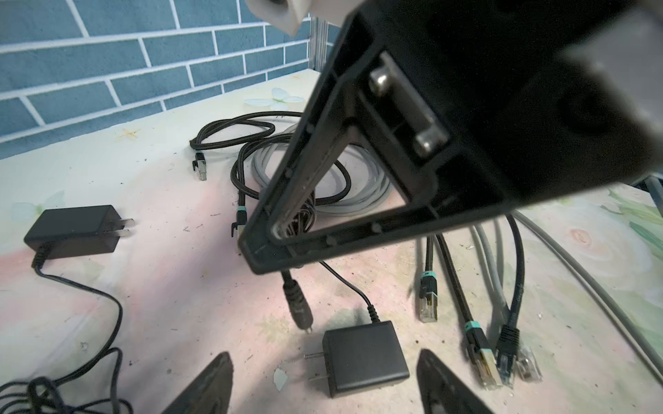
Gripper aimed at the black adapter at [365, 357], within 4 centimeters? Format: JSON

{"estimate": false}

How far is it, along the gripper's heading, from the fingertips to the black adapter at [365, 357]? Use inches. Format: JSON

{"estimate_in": 1.5}

